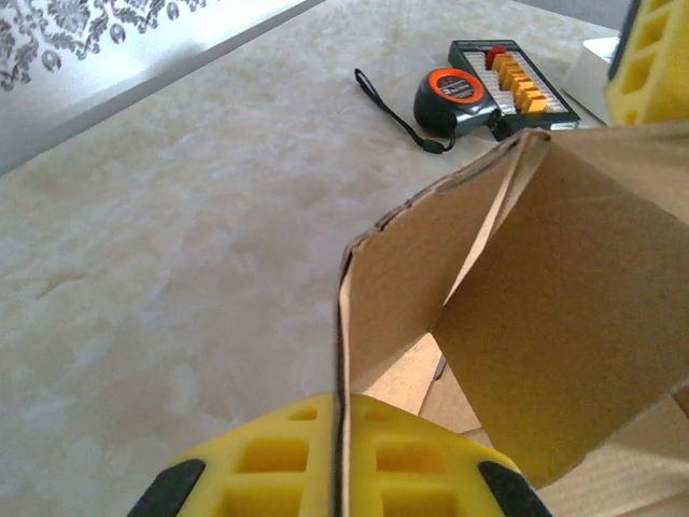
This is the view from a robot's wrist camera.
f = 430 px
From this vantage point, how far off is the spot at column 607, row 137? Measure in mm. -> 84 millimeters
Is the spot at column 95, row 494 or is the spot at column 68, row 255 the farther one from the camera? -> The spot at column 68, row 255
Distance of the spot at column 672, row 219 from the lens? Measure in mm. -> 68 millimeters
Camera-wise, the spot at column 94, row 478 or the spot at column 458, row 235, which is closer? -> The spot at column 458, row 235
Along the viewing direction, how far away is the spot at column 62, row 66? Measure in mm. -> 326 millimeters
